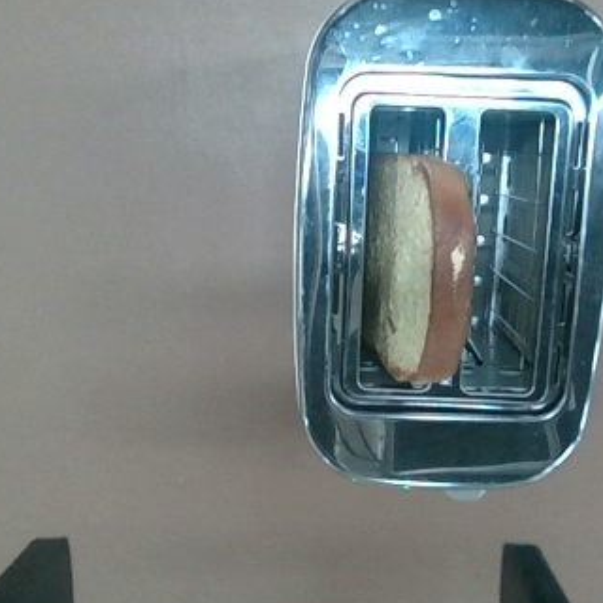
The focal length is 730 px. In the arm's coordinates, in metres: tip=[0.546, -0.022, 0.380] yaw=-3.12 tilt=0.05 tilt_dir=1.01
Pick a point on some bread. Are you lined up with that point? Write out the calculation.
Bread: pixel (419, 268)
Spot straight below the gripper: (327, 350)
Offset right in the picture: about 0.042 m
Offset up in the picture: about 0.045 m
Picture right, in the arm's axes = (cos(yaw), sin(yaw)) = (cos(-3.12), sin(-3.12)) = (-1.000, -0.022)
Picture up, in the arm's axes = (-sin(yaw), cos(yaw)) = (0.022, -1.000)
Move = offset right * picture right + offset up * picture up = 0.042 * (-1.000, -0.022) + 0.045 * (0.022, -1.000) = (-0.041, -0.046) m
Goal = tip + move = (0.546, -0.022) + (-0.041, -0.046) = (0.505, -0.068) m
Distance to move = sqrt((-0.041)^2 + (-0.046)^2) = 0.062 m
Lined up (within 0.02 m)? 0.062 >= 0.02, so no
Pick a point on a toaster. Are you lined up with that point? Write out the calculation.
Toaster: pixel (456, 49)
Spot straight below the gripper: (327, 350)
Offset right in the picture: about 0.061 m
Offset up in the picture: about 0.143 m
Picture right, in the arm's axes = (cos(yaw), sin(yaw)) = (cos(-3.12), sin(-3.12)) = (-1.000, -0.022)
Picture up, in the arm's axes = (-sin(yaw), cos(yaw)) = (0.022, -1.000)
Move = offset right * picture right + offset up * picture up = 0.061 * (-1.000, -0.022) + 0.143 * (0.022, -1.000) = (-0.058, -0.144) m
Goal = tip + move = (0.546, -0.022) + (-0.058, -0.144) = (0.488, -0.166) m
Distance to move = sqrt((-0.058)^2 + (-0.144)^2) = 0.155 m
Lined up (within 0.02 m)? 0.155 >= 0.02, so no
